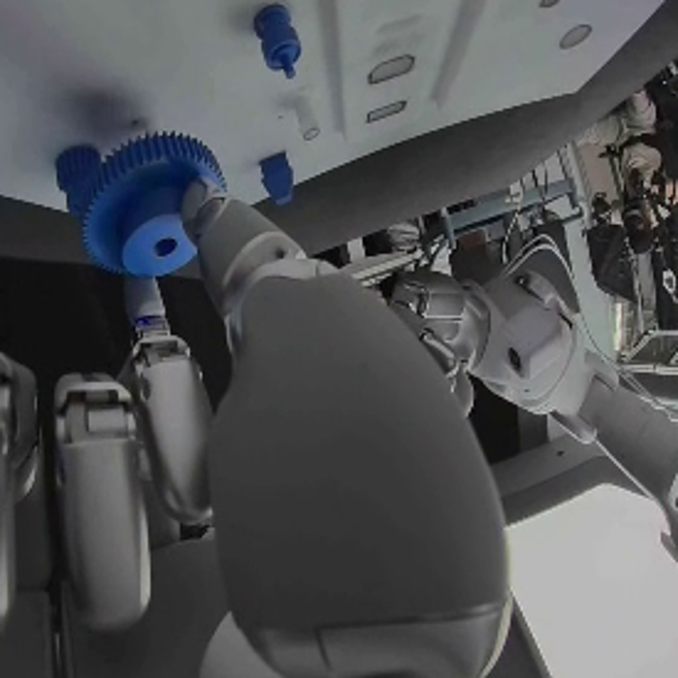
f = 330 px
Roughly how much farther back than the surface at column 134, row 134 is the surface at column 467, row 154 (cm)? 23.0 cm.
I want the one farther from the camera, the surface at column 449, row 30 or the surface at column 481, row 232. The surface at column 481, row 232.
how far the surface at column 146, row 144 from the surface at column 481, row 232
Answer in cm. 159.5 cm.
